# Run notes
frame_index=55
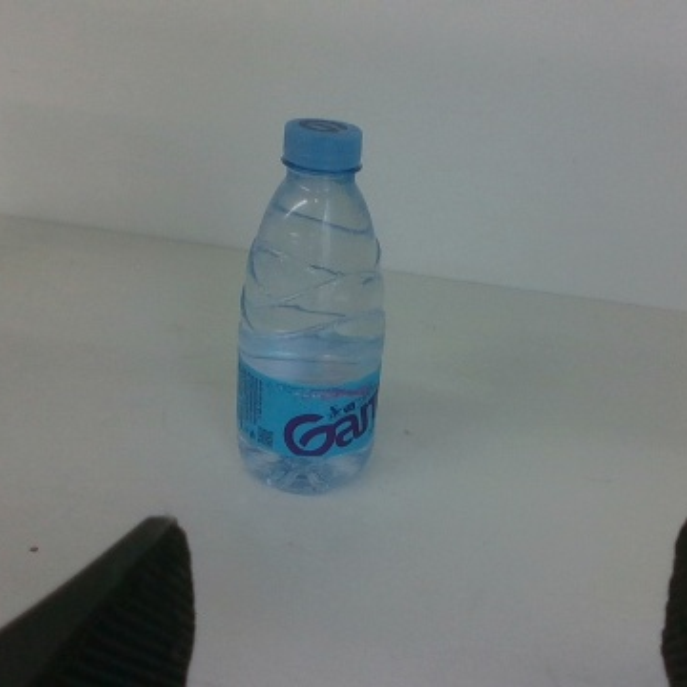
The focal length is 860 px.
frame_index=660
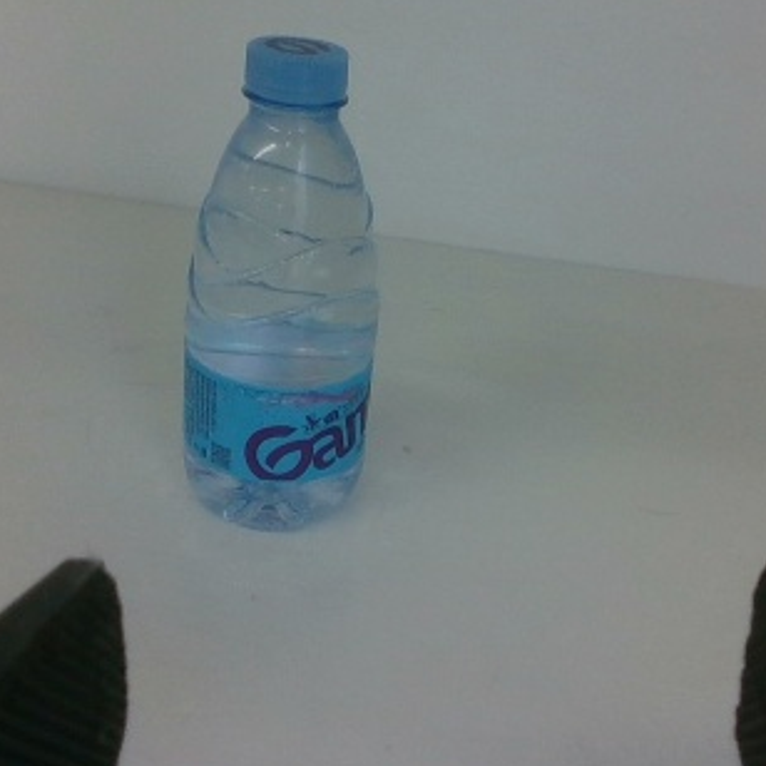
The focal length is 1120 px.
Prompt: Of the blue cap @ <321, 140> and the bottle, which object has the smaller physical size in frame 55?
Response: The blue cap.

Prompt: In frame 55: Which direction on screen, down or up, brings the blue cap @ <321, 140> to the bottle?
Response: Down.

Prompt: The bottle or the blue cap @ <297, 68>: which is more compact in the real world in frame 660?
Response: The blue cap.

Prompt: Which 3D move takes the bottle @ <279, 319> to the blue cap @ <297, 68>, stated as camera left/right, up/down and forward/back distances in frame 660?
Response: 7 mm to the right, then 77 mm up, then 20 mm back.

